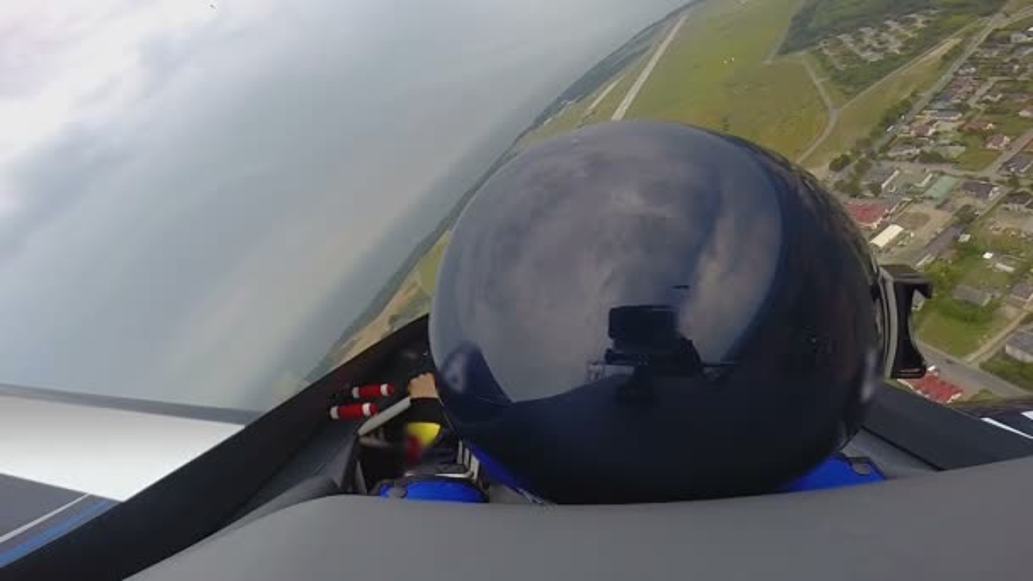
the black pilot helmet span across (cm): 26.0
